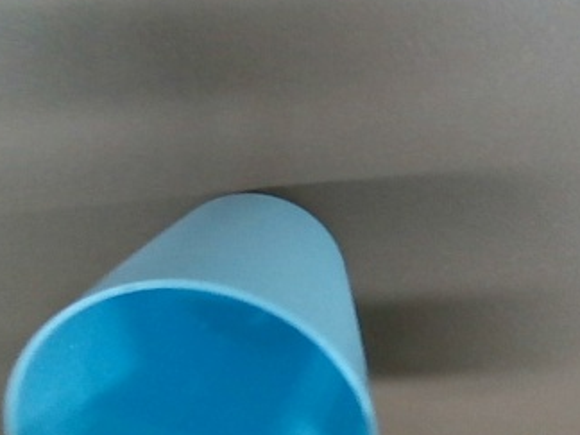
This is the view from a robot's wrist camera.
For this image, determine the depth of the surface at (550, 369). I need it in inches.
The depth is 8.7 in.
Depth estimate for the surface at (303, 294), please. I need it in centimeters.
Roughly 15.1 cm from the viewpoint.
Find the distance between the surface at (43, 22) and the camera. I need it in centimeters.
Close to 19.9 cm.
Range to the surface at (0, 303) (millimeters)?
Roughly 235 mm from the viewpoint.
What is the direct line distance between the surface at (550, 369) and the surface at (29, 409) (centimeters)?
About 15.5 cm apart.
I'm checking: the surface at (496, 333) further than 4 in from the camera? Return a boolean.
True
